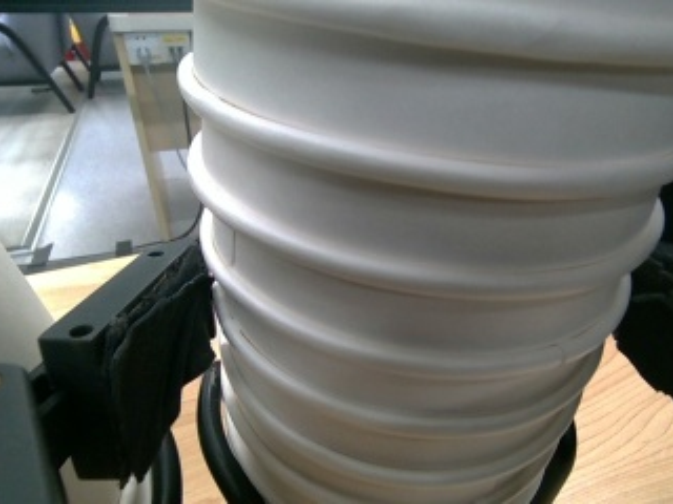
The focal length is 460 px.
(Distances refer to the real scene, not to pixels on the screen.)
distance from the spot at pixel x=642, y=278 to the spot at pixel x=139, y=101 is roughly 150.9 centimeters
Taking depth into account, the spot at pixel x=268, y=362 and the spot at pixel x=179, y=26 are 145.0 centimeters apart.
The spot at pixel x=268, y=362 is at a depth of 6.7 centimeters.
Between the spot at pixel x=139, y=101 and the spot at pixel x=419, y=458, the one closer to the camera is the spot at pixel x=419, y=458.
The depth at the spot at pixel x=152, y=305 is 7.6 centimeters.
